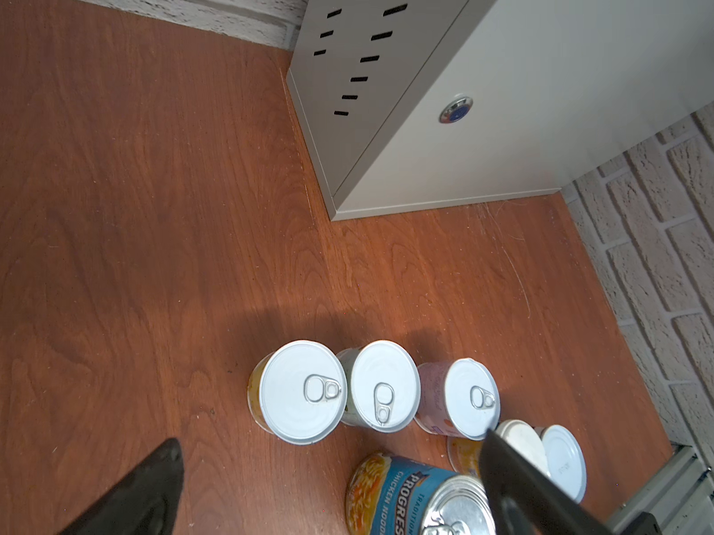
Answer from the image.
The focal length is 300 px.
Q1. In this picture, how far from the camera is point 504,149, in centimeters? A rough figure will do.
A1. 37

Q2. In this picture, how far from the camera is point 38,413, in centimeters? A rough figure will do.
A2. 20

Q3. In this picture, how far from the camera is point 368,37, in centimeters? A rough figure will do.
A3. 27

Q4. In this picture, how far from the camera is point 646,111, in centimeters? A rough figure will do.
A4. 43

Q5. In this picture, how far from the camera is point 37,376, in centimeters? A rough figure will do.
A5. 21

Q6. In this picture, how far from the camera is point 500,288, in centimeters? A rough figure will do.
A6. 49

